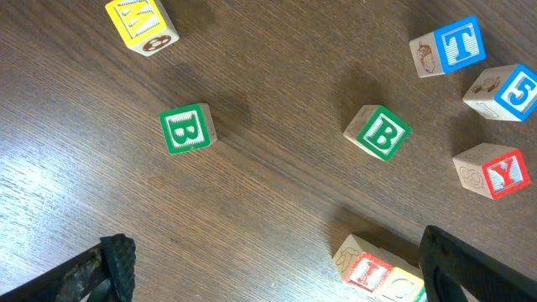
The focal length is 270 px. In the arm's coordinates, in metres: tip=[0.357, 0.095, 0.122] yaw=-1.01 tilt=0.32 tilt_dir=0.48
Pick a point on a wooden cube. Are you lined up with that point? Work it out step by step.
Wooden cube: pixel (500, 96)
Going straight down, the gripper lands at: (263, 170)
Error right in the picture ≈ 0.167 m
Error up in the picture ≈ 0.061 m
Picture right, in the arm's axes = (cos(yaw), sin(yaw)) = (cos(-1.01), sin(-1.01)) = (0.532, -0.847)
Picture up, in the arm's axes = (-sin(yaw), cos(yaw)) = (0.847, 0.532)
Move = error right × picture right + error up × picture up = 0.167 × (0.532, -0.847) + 0.061 × (0.847, 0.532) = (0.141, -0.109) m
New position = tip + move = (0.357, 0.095) + (0.141, -0.109) = (0.498, -0.014) m
Distance to move = √(0.141² + (-0.109)²) = 0.178 m
Lined up (within 0.02 m)? 0.178 ≥ 0.02, so no
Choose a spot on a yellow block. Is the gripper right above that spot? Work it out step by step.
Yellow block: pixel (138, 21)
Going straight down, the gripper lands at: (263, 170)
Error right in the picture ≈ -0.081 m
Error up in the picture ≈ 0.105 m
Picture right, in the arm's axes = (cos(yaw), sin(yaw)) = (cos(-1.01), sin(-1.01)) = (0.532, -0.847)
Picture up, in the arm's axes = (-sin(yaw), cos(yaw)) = (0.847, 0.532)
Move = error right × picture right + error up × picture up = -0.081 × (0.532, -0.847) + 0.105 × (0.847, 0.532) = (0.046, 0.124) m
New position = tip + move = (0.357, 0.095) + (0.046, 0.124) = (0.403, 0.219) m
Distance to move = √(0.046² + 0.124²) = 0.132 m
Lined up (within 0.02 m)? 0.132 ≥ 0.02, so no
